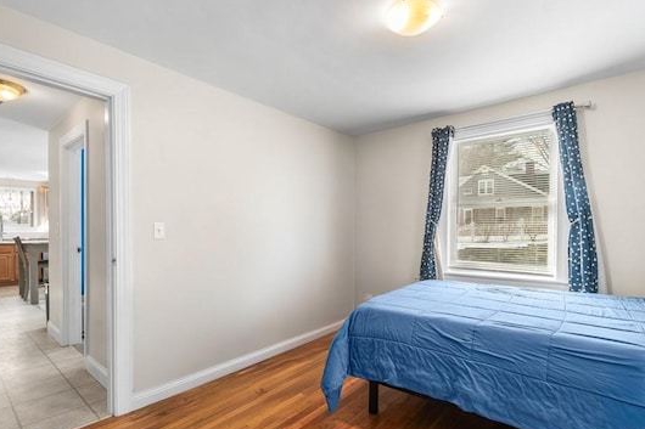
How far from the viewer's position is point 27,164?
18.9ft

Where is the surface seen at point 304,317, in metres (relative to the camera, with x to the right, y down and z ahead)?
(-0.20, 1.14, 3.55)

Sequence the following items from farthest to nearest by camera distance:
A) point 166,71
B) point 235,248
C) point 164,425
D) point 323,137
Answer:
point 323,137 > point 235,248 > point 166,71 > point 164,425

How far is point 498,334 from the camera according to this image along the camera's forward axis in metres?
1.69

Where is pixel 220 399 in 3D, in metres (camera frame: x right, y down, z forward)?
(-0.74, 1.35, 2.33)

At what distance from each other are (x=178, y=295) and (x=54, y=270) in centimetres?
227

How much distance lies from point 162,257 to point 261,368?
4.37 feet

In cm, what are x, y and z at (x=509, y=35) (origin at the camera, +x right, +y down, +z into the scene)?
(115, -110, 205)

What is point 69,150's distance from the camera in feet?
11.1

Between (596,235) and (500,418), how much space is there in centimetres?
189

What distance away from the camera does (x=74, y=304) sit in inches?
132

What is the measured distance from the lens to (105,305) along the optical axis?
98.8 inches

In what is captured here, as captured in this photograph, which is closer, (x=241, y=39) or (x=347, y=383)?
(x=241, y=39)

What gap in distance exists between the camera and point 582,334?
160 cm

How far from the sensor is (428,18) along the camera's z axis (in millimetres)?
1749

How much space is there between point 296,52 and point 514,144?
230cm

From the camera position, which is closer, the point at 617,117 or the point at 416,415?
the point at 416,415

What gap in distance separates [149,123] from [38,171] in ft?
20.3

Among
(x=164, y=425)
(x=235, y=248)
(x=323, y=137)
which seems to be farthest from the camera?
(x=323, y=137)

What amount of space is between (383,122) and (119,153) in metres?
2.64

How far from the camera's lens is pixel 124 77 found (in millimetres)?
2189

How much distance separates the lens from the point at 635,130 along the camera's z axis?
2.56m

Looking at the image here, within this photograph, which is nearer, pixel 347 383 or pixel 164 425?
pixel 164 425
